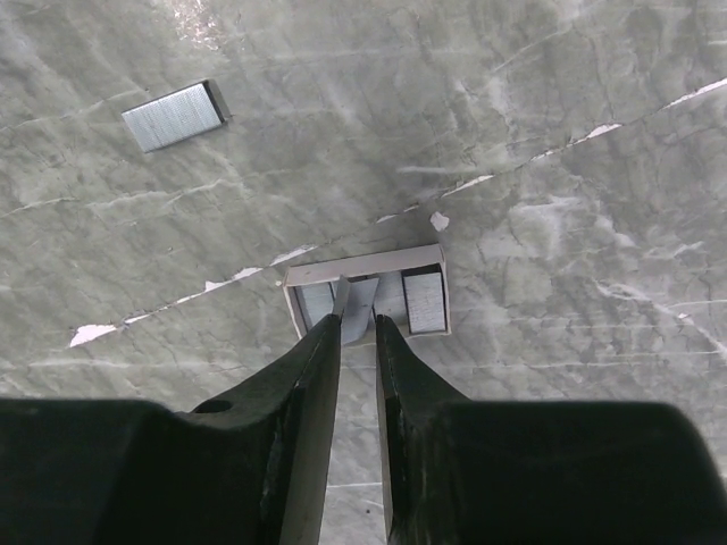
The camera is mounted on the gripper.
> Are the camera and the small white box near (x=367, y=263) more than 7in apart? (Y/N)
N
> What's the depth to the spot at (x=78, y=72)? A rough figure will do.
5in
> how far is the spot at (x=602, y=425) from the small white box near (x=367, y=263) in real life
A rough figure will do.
5in
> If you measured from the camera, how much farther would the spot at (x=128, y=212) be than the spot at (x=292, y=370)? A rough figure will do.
2in
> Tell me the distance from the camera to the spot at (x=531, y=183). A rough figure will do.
6in
